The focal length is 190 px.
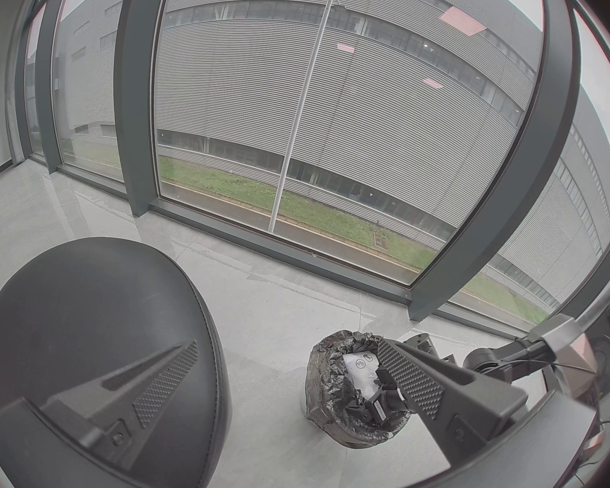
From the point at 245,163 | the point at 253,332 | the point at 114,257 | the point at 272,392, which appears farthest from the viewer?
the point at 245,163

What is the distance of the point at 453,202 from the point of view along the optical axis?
630 millimetres

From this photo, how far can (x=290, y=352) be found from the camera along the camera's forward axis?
0.56 meters

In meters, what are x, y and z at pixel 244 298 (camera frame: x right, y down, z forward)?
(-0.214, 0.197, 0.653)

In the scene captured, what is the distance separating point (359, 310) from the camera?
763mm

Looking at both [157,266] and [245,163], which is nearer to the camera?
[157,266]

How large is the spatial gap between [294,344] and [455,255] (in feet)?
2.27

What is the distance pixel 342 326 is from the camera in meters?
0.70

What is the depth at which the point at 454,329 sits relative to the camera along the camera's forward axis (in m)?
0.83

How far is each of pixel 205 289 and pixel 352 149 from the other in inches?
27.76

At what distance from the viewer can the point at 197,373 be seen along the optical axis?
11.6 cm

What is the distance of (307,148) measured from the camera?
634mm

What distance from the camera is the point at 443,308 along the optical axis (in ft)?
2.80

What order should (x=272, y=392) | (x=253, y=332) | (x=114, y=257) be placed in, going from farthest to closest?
(x=253, y=332) > (x=272, y=392) > (x=114, y=257)

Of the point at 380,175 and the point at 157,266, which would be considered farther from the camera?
the point at 380,175

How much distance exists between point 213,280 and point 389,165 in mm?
753

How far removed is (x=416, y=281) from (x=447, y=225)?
30.9cm

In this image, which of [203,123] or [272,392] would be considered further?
[203,123]

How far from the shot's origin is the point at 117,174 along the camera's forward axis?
0.82 meters

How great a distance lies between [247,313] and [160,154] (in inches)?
32.75

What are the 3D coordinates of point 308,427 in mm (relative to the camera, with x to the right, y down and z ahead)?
(23, 504, 406)

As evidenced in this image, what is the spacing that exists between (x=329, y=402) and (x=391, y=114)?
2.508 ft

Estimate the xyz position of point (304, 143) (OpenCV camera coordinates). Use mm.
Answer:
(3, -348, 625)
